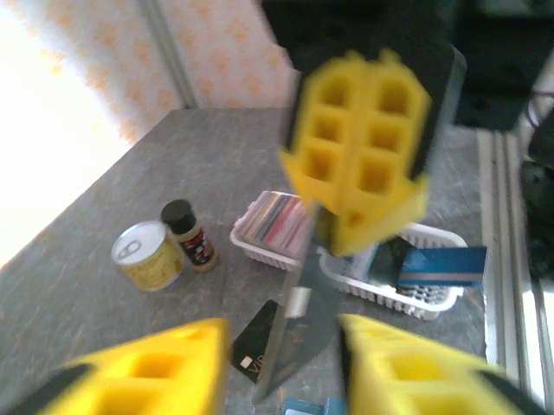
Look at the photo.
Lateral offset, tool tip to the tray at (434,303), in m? Right by 0.157m
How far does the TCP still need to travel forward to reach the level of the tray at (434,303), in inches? 7.8in
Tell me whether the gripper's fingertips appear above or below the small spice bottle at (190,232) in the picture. Below
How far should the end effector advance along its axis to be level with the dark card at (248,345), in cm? 20.5cm
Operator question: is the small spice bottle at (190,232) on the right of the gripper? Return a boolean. False
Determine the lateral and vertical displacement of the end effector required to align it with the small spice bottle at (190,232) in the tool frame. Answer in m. Left by 0.107m; down by 0.138m
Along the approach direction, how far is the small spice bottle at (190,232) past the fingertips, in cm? 29.5cm
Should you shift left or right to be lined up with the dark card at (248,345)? Left
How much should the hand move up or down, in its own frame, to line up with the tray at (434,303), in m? Down by 0.161m
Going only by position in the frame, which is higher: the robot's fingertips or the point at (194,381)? The robot's fingertips
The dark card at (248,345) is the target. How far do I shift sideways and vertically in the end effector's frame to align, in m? Left by 0.032m; down by 0.231m
